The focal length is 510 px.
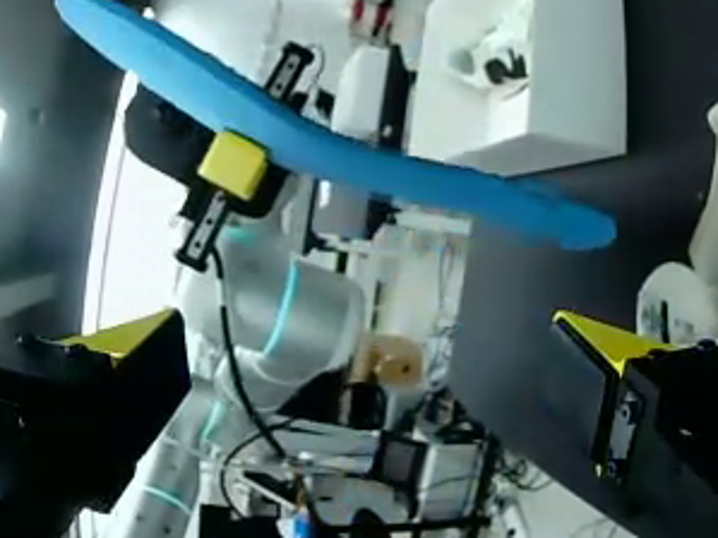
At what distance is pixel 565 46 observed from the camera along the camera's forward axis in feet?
1.561

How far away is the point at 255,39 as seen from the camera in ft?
14.353

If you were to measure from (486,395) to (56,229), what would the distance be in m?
4.801

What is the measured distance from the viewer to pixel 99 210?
435.5 centimetres

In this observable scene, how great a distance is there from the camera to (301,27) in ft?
14.519

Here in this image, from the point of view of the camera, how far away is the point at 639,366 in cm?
7.9

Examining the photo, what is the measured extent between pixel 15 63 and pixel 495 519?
452.3 cm

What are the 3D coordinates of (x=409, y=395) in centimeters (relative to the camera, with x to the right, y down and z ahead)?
(25.2, 66.3, 258.7)

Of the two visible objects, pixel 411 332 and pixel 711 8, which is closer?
pixel 711 8

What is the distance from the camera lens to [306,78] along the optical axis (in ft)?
1.078

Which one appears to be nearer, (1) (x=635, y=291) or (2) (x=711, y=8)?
(2) (x=711, y=8)

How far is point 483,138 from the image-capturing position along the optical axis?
0.859 metres

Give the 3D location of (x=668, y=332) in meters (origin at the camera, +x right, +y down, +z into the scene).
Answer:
(0.195, 0.052, 0.284)

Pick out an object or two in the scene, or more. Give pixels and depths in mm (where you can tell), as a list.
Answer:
- blue insole (322, 150)
- white box (548, 44): 470 mm

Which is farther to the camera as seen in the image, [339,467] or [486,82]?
[339,467]

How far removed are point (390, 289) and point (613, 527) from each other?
2.725 meters

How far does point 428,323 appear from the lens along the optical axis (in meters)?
3.109

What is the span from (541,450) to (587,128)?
40.9 centimetres
